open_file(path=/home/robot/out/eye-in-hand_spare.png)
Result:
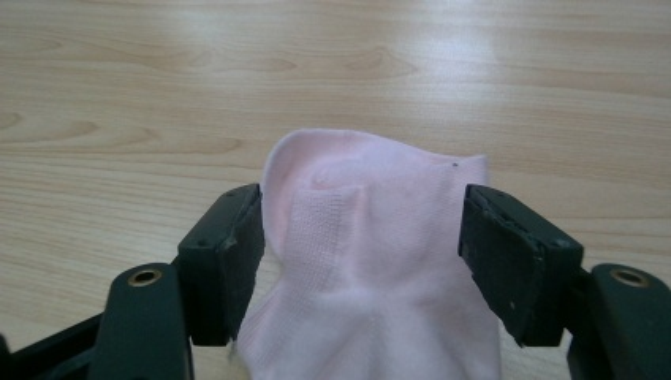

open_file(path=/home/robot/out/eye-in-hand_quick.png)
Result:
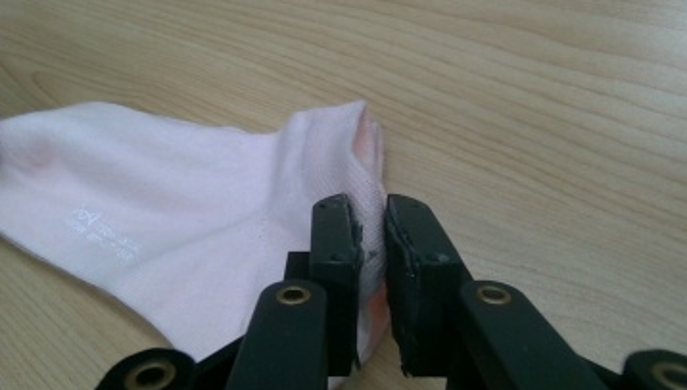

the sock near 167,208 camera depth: 14 centimeters.
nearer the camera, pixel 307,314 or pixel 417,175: Pixel 307,314.
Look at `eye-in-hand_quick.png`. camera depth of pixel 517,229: 13 centimeters.
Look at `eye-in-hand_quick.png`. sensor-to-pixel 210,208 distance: 13 centimeters.
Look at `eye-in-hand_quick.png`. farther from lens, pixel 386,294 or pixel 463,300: Pixel 386,294.
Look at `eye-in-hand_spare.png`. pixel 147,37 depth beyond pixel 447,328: 12 centimeters.
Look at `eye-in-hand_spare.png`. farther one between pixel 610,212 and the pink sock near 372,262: Pixel 610,212.
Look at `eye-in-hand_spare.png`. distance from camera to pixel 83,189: 16 centimeters.
